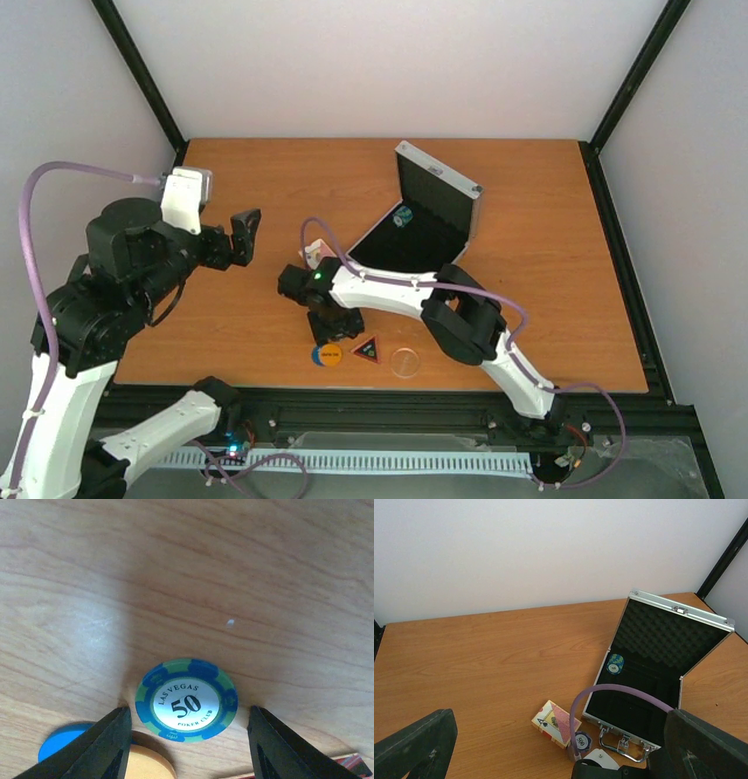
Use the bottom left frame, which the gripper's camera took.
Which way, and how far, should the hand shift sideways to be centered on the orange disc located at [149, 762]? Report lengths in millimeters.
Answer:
left: 17 mm
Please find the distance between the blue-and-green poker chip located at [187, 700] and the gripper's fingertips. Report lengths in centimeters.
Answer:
1.4 cm
